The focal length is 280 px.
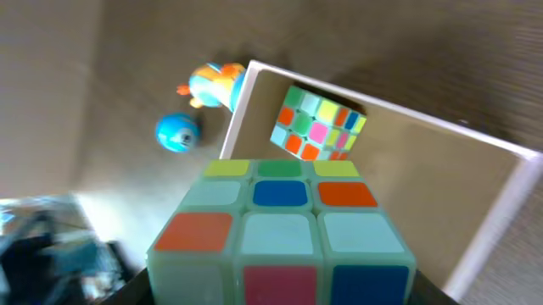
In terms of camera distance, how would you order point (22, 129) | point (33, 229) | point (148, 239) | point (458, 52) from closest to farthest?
1. point (458, 52)
2. point (33, 229)
3. point (148, 239)
4. point (22, 129)

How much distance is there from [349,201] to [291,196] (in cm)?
1.6

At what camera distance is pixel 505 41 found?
0.199 meters

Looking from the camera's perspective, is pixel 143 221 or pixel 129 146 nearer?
pixel 143 221

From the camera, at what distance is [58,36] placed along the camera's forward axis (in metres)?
0.697

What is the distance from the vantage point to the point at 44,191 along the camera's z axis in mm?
880

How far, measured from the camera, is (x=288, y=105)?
0.250 m

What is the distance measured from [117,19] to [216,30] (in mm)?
401

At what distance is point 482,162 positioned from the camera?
0.204 metres

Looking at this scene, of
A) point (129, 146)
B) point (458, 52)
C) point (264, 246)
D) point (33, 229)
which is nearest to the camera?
point (264, 246)

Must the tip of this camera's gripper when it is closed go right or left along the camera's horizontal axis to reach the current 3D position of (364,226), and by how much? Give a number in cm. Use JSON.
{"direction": "right", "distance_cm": 2.4}

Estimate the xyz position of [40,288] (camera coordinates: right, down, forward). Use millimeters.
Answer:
(-278, 167, 332)

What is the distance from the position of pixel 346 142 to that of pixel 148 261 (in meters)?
0.219

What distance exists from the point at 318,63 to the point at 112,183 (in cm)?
58.0

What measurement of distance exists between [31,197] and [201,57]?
32.89 inches

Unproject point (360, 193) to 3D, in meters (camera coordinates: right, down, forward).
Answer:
(0.027, 0.013, 0.082)

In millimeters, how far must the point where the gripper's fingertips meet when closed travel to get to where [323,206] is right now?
31

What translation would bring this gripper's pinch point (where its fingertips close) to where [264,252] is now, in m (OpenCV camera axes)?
(-0.001, -0.013, -0.035)

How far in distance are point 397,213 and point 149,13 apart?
0.583 metres

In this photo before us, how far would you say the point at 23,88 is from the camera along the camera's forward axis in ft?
2.335

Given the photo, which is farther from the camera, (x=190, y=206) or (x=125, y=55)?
(x=125, y=55)

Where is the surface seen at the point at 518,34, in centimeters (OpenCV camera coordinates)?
(17.8, -8.4, 19.5)

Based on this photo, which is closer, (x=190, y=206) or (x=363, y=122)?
(x=190, y=206)

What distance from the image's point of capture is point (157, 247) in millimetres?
62

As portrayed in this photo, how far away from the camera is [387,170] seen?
24.8 cm

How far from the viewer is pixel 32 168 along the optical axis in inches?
32.49

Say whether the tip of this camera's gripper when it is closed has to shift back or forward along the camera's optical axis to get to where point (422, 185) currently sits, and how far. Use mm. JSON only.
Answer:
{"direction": "forward", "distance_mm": 134}
